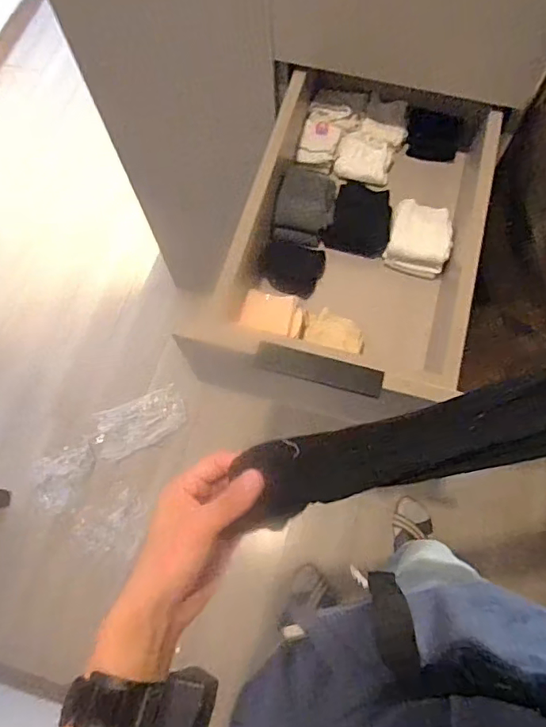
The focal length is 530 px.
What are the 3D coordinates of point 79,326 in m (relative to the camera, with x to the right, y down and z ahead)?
(-0.594, -0.115, 1.638)

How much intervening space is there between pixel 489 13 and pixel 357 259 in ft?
1.158

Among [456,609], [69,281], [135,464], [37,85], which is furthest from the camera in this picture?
[37,85]

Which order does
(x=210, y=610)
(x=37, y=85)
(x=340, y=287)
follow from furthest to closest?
(x=37, y=85) → (x=210, y=610) → (x=340, y=287)

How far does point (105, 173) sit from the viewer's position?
171.9 centimetres

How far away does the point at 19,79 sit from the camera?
1.892 m

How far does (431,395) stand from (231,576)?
907 mm

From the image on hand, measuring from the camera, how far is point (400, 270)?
2.632ft

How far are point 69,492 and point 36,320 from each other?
0.553 meters

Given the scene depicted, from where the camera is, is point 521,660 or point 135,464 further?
point 135,464

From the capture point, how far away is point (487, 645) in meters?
0.420

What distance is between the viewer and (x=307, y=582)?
1311 millimetres

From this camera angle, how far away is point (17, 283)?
1.688 m

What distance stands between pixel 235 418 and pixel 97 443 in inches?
14.93

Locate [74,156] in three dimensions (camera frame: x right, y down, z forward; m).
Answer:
(-0.658, -0.690, 1.750)

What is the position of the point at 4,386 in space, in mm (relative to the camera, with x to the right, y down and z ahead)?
(-803, 66, 1607)

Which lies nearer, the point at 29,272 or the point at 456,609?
the point at 456,609

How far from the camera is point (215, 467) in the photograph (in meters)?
0.421

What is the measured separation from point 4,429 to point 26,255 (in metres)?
0.559

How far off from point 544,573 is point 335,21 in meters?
1.302

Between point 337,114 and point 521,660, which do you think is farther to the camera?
point 337,114

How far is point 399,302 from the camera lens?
0.812m

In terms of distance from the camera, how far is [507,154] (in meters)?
0.797
